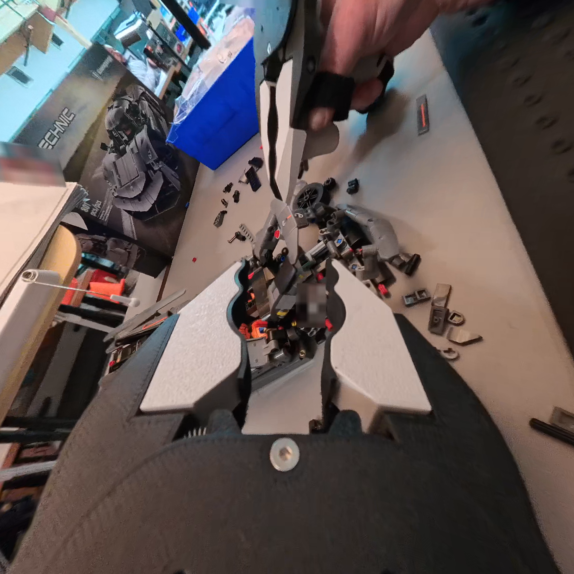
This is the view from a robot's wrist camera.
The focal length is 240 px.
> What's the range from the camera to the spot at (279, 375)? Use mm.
approximately 215mm
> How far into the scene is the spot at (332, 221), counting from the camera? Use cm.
approximately 22.1cm
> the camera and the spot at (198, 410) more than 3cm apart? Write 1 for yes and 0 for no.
1
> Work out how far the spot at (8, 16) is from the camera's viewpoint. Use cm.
approximately 409.4cm
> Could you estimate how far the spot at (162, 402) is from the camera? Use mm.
approximately 62mm
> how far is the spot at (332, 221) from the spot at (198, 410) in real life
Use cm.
approximately 19.4cm
